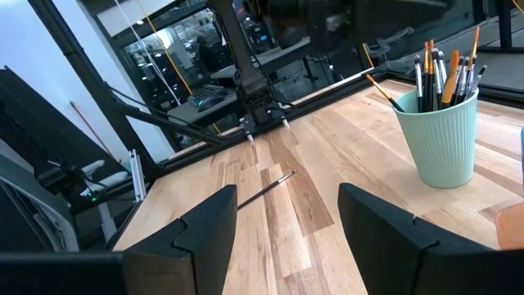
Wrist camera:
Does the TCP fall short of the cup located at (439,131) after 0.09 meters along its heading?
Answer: yes
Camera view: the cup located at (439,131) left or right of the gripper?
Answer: right
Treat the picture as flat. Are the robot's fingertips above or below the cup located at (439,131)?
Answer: below
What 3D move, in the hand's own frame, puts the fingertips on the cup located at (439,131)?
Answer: right 0.166 meters, down 0.025 meters, forward 0.169 meters
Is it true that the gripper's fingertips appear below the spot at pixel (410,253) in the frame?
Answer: no
